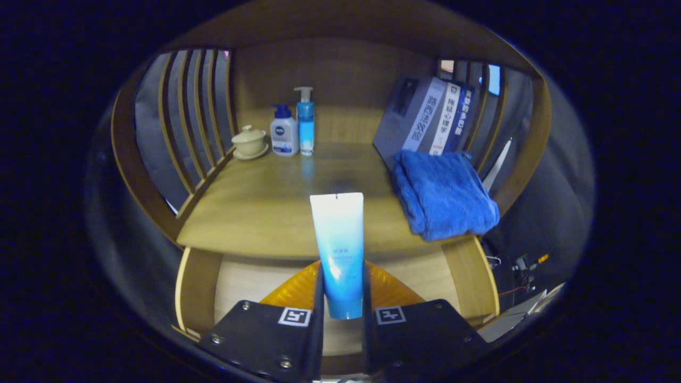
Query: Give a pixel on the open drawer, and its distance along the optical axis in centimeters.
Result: column 239, row 279, 25.5 centimeters
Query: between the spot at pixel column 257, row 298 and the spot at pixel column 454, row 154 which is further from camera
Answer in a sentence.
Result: The spot at pixel column 454, row 154 is further away.
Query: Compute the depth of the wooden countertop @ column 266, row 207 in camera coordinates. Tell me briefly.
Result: About 25.1 centimeters.
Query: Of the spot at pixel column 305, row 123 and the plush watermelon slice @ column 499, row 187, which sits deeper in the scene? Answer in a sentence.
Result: This photo doesn't show any plush watermelon slice.
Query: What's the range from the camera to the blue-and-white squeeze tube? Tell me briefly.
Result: 10.8 centimeters.
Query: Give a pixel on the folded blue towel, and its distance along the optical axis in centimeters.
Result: column 444, row 194, 22.1 centimeters
